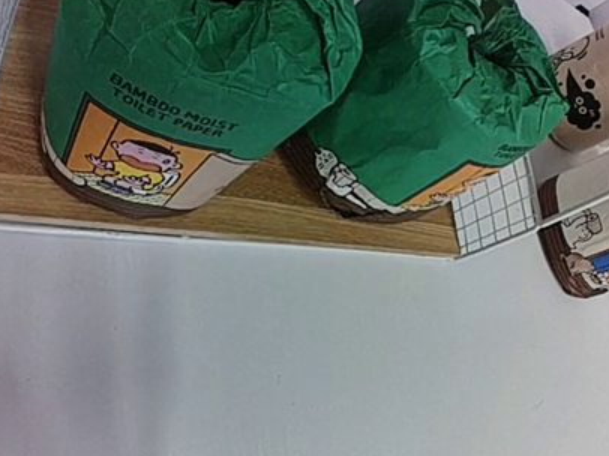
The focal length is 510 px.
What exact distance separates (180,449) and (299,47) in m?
0.18

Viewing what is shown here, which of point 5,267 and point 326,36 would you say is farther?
point 5,267

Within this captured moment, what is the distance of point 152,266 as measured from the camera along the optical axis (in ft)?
0.79

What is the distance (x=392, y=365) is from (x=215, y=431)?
0.380 feet

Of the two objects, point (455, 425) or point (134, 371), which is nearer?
point (134, 371)

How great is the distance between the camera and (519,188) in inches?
11.69

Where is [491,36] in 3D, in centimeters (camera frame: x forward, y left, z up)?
(23.0, -9.1, 9.6)

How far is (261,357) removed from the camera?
0.25 m

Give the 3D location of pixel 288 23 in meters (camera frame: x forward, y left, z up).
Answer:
(0.152, 0.006, 0.064)

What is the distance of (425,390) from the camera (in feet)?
0.98

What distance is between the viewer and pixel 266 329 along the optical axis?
0.852 feet

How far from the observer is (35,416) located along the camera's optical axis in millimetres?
190

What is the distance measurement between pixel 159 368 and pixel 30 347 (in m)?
0.06

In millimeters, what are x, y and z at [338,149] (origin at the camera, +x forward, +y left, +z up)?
(245, -16, 38)

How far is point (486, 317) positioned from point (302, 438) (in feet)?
0.56

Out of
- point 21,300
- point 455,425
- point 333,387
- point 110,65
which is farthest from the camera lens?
point 455,425

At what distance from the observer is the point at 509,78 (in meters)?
0.21

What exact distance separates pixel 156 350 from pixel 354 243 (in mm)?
127

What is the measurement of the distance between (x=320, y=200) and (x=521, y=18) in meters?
0.15

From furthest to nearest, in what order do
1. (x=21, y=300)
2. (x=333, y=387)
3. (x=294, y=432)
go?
(x=333, y=387) > (x=294, y=432) > (x=21, y=300)

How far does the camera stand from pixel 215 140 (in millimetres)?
166

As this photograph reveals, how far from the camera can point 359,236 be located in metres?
0.30

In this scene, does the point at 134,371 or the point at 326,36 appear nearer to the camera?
the point at 326,36
